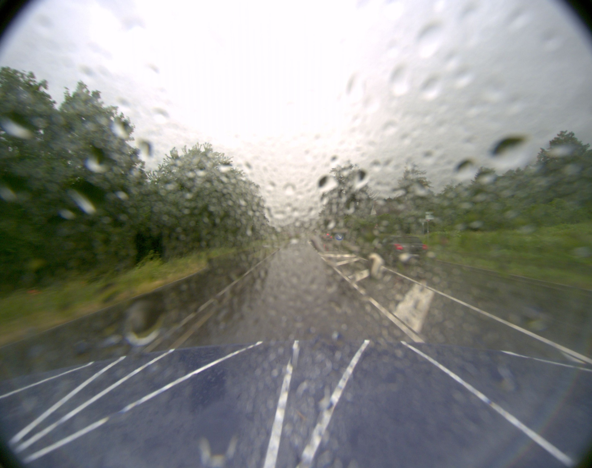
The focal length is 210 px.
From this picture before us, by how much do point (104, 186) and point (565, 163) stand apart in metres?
77.9

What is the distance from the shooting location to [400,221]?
39567 mm

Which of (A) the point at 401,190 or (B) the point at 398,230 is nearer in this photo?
(B) the point at 398,230

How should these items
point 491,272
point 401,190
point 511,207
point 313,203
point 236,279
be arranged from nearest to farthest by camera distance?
1. point 236,279
2. point 491,272
3. point 313,203
4. point 511,207
5. point 401,190

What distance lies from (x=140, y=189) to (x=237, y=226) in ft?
45.8

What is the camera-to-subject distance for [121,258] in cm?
1707

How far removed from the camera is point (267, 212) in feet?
195

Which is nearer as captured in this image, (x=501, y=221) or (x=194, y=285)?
(x=194, y=285)

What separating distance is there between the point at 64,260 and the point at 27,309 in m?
12.8

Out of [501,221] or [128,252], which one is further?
[501,221]

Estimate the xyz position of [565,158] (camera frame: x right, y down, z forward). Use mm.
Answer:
(59053, -17171, 45747)

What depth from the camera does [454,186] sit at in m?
66.0

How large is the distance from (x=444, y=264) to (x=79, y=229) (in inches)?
792

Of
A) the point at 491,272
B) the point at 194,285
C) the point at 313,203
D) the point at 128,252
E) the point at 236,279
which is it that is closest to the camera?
the point at 194,285

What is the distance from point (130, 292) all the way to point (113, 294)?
1.46ft

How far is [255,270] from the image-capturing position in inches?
374

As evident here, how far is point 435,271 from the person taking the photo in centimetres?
919

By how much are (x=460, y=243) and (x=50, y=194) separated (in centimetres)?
2510

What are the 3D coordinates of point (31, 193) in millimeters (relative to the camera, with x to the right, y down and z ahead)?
(-11294, -1833, 8840)

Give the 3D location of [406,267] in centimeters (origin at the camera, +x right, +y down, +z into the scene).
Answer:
(489, 138, 931)

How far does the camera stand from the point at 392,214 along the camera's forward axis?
46.6m

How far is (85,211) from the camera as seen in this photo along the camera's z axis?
1112 cm

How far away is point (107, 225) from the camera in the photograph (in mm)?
12860
